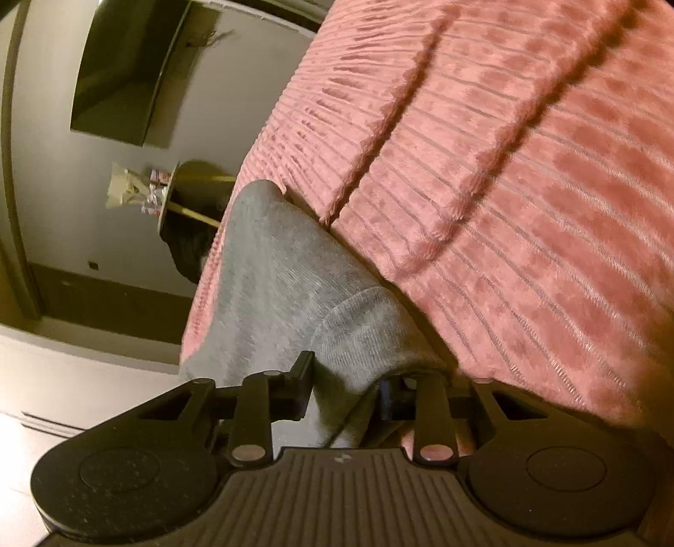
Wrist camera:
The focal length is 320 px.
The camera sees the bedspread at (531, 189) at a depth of 9 centimetres.
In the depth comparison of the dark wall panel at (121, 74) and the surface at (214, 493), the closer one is the surface at (214, 493).
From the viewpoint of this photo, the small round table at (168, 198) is 159 centimetres away.
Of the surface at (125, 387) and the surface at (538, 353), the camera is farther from the surface at (125, 387).
